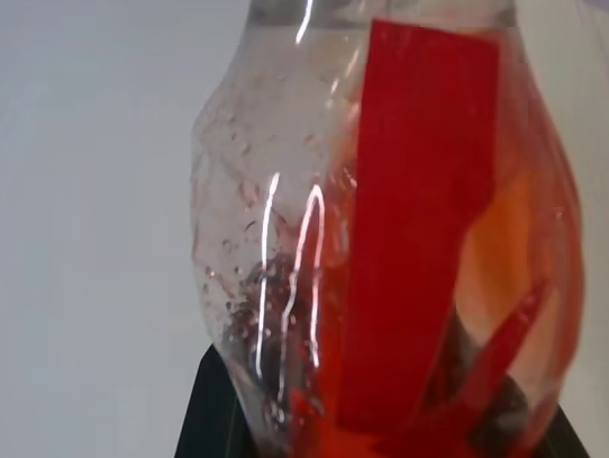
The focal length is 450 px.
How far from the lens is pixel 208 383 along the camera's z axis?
0.222 ft

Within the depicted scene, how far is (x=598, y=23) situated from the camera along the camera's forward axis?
0.26 meters

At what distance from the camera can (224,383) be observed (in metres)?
0.07

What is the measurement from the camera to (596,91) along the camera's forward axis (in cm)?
26.3
